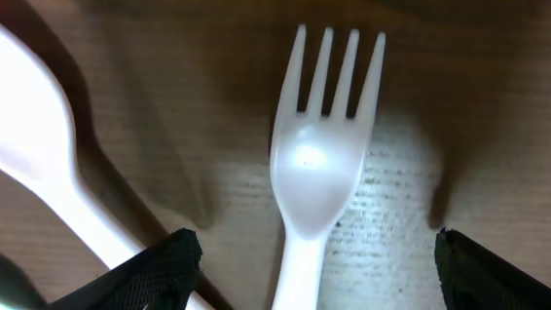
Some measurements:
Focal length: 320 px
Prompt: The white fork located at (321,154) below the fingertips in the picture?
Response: no

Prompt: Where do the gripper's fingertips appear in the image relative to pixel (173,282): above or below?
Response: above

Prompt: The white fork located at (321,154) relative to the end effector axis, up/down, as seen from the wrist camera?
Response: up 3.1 cm

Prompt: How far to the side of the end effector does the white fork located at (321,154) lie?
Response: right 0.3 cm

